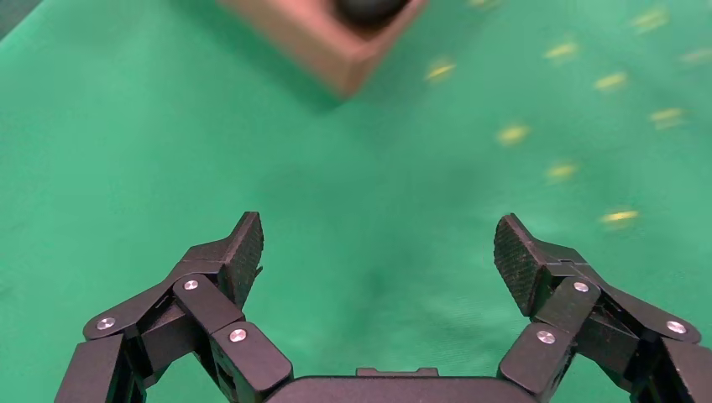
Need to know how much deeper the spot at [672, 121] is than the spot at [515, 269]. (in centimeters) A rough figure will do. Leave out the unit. 13
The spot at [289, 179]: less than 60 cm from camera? Yes.
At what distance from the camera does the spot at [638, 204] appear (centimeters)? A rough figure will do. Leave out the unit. 25
